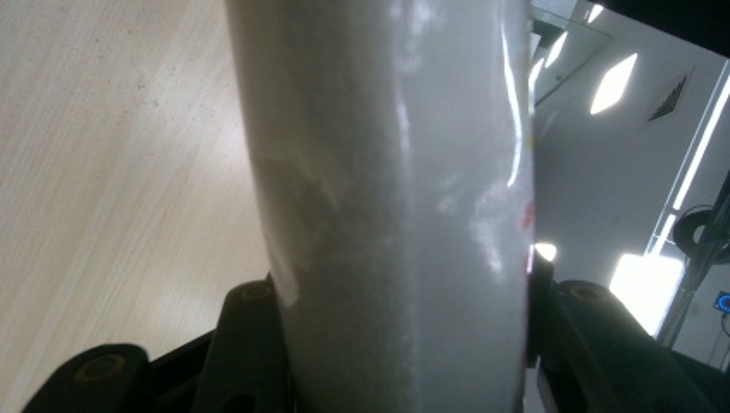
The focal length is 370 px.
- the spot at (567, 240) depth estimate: 2.5 m
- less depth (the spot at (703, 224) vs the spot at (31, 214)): the spot at (31, 214)
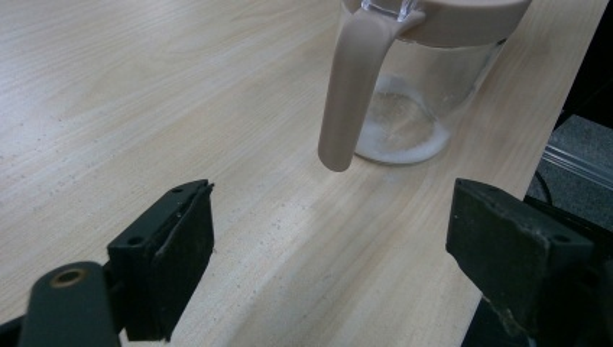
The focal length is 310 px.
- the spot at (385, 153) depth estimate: 0.2 m
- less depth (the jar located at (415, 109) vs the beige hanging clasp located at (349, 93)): the beige hanging clasp
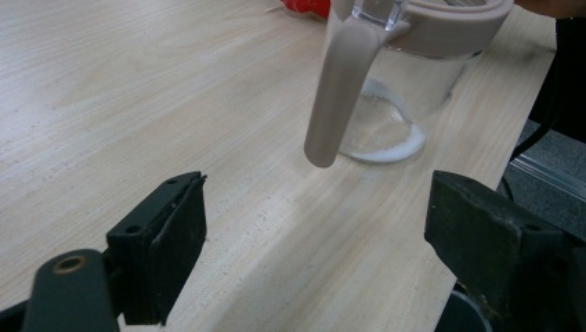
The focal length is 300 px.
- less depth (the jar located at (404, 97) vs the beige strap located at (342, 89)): the beige strap
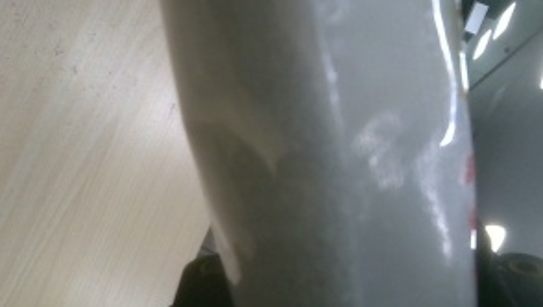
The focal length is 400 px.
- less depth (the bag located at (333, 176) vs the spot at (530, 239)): the bag located at (333, 176)
